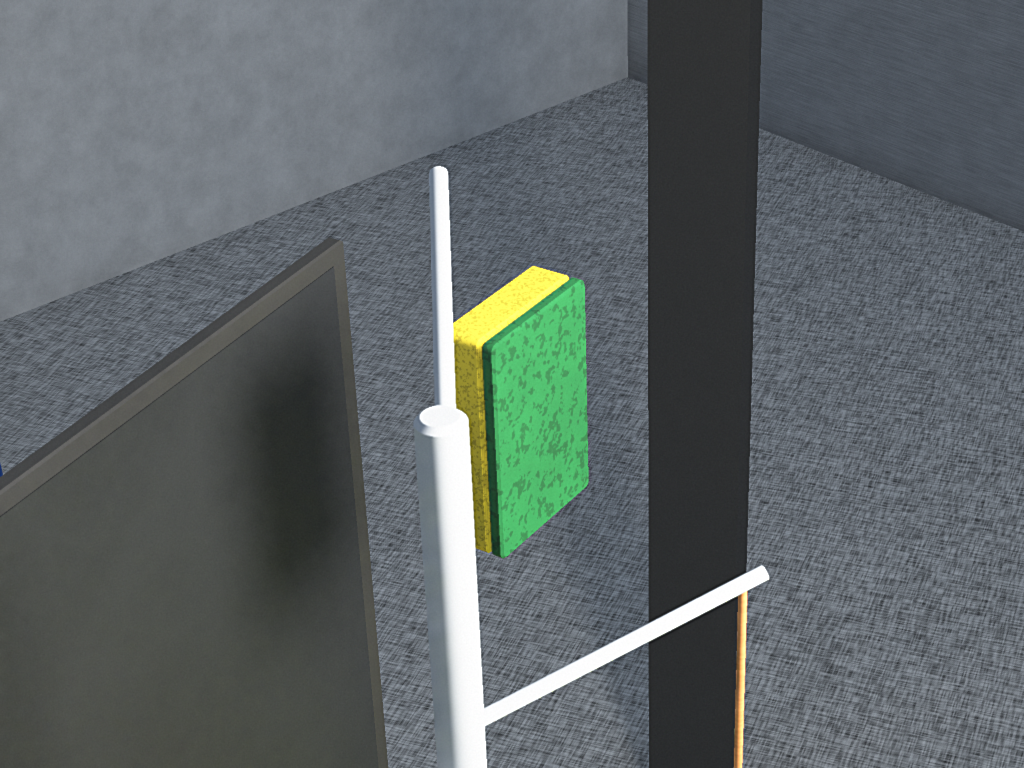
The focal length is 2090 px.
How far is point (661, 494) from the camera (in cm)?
231.6
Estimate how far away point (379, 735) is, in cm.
105.9
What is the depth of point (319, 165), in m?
4.01
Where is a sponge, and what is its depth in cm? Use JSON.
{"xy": [523, 404], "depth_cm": 79.5}
